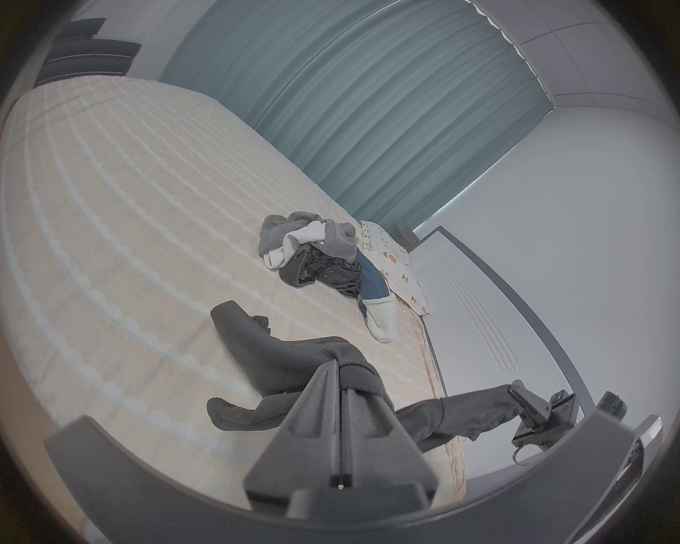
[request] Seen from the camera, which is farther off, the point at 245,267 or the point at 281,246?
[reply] the point at 281,246
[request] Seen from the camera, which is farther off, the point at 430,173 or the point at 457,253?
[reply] the point at 430,173
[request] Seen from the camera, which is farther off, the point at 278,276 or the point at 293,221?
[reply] the point at 293,221
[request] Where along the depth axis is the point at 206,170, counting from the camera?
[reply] around 39.9 cm
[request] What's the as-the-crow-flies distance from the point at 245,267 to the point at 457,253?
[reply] around 109.6 cm
